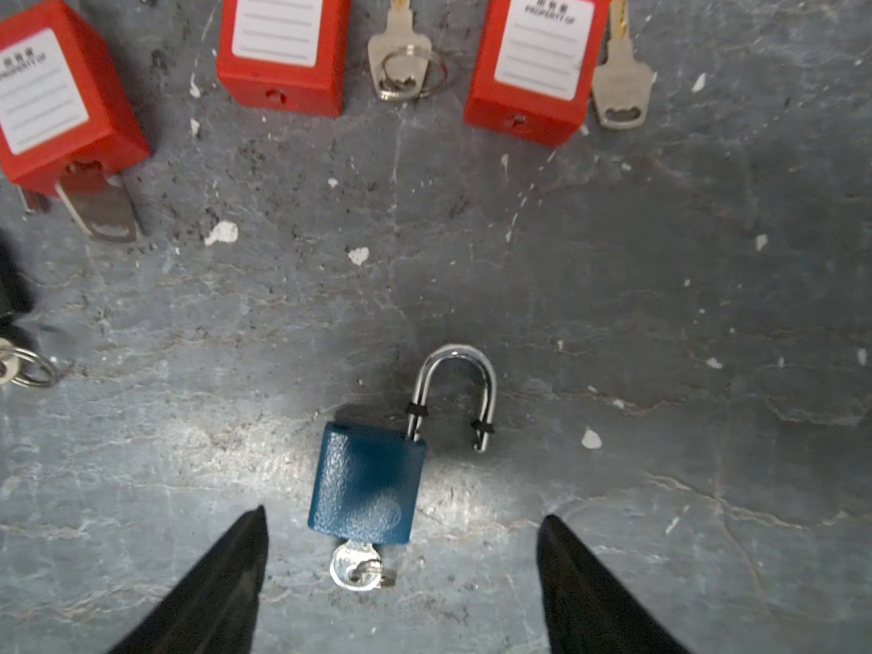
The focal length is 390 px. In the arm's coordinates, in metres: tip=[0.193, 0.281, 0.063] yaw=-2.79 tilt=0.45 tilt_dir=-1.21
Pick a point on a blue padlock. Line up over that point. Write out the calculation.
Blue padlock: pixel (367, 485)
Where the gripper would land: (399, 462)
Gap right in the picture: about -0.011 m
Gap up in the picture: about -0.007 m
Picture right, in the arm's axes = (cos(yaw), sin(yaw)) = (cos(-2.79), sin(-2.79)) = (-0.939, -0.344)
Picture up, in the arm's axes = (-sin(yaw), cos(yaw)) = (0.344, -0.939)
Move = gap right * picture right + gap up * picture up = -0.011 * (-0.939, -0.344) + (-0.007) * (0.344, -0.939) = (0.008, 0.010) m
Target = tip + move = (0.193, 0.281) + (0.008, 0.010) = (0.201, 0.291) m
Length of the move = sqrt(0.008^2 + 0.010^2) = 0.013 m
Lined up before moving (within 0.02 m)? 0.013 < 0.02, so yes
